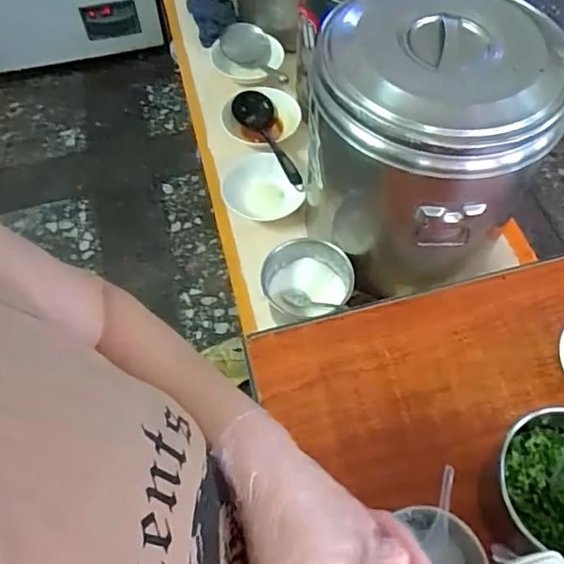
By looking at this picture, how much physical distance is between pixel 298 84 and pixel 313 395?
74.6cm

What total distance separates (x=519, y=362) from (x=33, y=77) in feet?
6.902

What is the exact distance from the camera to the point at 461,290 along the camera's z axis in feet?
2.883

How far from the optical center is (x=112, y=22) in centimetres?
205.8

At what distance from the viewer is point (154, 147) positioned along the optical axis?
6.758 ft

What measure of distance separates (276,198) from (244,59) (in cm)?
39.9

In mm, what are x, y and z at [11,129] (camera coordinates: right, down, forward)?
(-1012, -575, 2087)

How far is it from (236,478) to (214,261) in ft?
4.707

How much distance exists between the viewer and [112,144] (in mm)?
2092

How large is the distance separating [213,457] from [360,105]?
0.500 meters

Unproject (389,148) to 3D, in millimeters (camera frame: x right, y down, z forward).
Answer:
(142, -176, 705)

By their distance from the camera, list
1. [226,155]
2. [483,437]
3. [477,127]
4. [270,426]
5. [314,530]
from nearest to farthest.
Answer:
1. [314,530]
2. [270,426]
3. [477,127]
4. [483,437]
5. [226,155]

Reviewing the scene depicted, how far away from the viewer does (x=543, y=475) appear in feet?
2.232

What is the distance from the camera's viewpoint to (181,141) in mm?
2054

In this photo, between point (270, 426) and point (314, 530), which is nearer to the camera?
point (314, 530)

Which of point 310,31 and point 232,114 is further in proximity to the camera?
point 232,114

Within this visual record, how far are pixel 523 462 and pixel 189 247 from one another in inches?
52.27

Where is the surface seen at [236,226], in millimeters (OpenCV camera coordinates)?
(-92, -114, 1107)

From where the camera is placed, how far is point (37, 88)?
84.08 inches

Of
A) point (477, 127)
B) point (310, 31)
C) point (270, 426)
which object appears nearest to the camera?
point (270, 426)

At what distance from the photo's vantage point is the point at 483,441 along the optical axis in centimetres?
78.3

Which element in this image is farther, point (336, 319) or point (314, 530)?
point (336, 319)

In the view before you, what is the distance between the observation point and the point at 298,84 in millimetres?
1228
